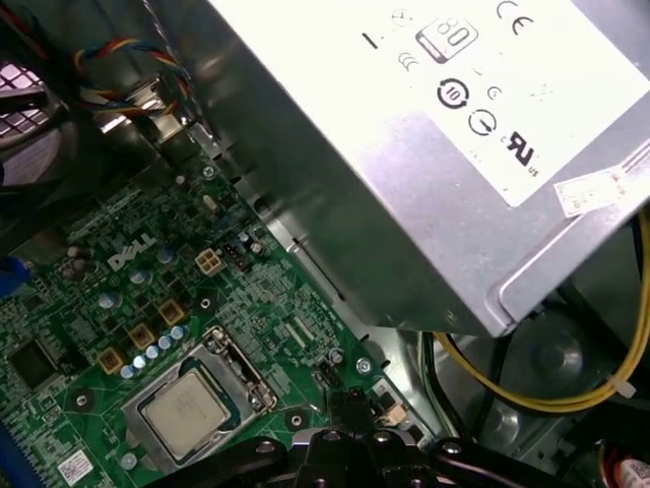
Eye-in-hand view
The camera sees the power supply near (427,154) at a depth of 0.078 m.
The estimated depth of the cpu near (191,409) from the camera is 0.194 m.
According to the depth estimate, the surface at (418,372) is 0.217 m from the camera.
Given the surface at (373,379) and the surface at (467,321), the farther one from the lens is the surface at (373,379).
